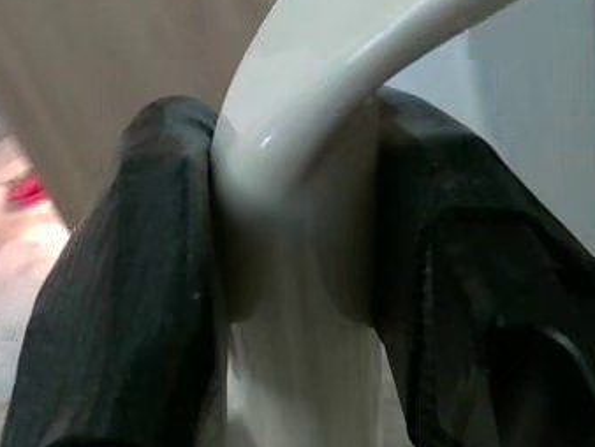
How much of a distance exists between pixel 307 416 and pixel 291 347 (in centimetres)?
1.6

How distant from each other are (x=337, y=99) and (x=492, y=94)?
0.68 m

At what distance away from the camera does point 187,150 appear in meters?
0.07

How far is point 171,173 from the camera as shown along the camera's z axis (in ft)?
0.21

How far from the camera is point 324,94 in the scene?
0.206 ft

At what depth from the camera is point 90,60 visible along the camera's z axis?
95.5 centimetres

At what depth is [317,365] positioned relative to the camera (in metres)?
0.09

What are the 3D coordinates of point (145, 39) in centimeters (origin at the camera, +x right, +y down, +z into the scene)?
(-21.5, -26.0, 97.2)

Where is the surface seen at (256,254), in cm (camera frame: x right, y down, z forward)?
(-0.4, 0.3, 7.5)

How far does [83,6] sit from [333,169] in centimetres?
93.7

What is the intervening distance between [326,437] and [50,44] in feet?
3.04

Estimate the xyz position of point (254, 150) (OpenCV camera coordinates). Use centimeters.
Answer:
(-0.4, -0.7, 6.7)

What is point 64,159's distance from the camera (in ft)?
3.34

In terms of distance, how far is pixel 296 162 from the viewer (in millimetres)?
66

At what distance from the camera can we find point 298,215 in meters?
0.07

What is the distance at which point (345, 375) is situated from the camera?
0.317ft

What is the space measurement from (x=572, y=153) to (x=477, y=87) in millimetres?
150

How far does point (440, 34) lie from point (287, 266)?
29 millimetres
